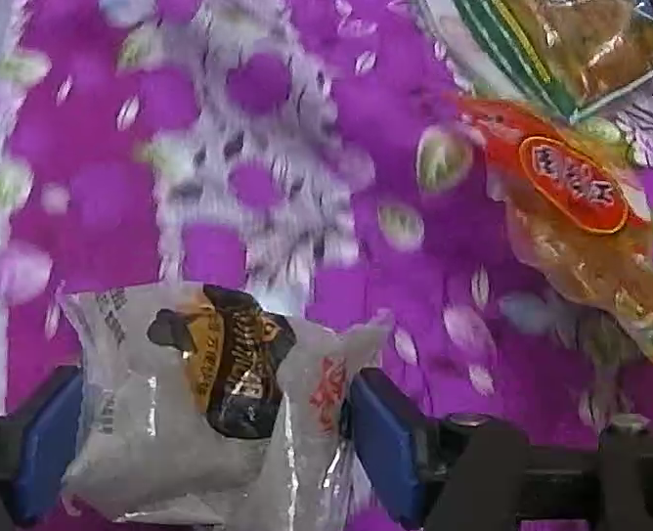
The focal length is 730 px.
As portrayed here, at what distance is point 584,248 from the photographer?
20.5 centimetres

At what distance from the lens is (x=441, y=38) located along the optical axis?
0.938 ft

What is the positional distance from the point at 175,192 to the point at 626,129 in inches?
7.75

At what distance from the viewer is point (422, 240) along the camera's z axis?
0.239 meters

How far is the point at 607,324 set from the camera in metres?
0.240

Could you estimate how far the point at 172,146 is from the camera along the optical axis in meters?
0.232

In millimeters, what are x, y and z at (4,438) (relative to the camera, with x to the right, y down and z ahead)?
(-46, 26, 97)

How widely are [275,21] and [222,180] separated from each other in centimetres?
6.6

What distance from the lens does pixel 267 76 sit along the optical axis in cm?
23.5

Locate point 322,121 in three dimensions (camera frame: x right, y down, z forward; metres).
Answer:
(-0.001, -0.047, 0.236)

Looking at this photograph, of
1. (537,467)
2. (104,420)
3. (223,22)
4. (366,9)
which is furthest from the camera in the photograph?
(366,9)

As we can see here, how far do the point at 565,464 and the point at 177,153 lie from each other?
0.171 m

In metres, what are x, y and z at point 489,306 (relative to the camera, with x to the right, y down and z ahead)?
(0.054, 0.014, 0.236)

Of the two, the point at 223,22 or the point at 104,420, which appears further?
the point at 223,22

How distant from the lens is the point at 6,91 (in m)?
0.228

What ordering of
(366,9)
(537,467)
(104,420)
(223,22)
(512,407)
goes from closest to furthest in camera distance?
(537,467)
(104,420)
(512,407)
(223,22)
(366,9)

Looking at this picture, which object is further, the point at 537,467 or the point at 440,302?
the point at 440,302

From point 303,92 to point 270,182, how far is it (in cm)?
3.1

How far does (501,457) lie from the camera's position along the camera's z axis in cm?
9.5

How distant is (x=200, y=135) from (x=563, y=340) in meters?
0.139

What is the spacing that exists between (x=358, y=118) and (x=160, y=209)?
0.231ft

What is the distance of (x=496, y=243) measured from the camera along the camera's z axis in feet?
0.784
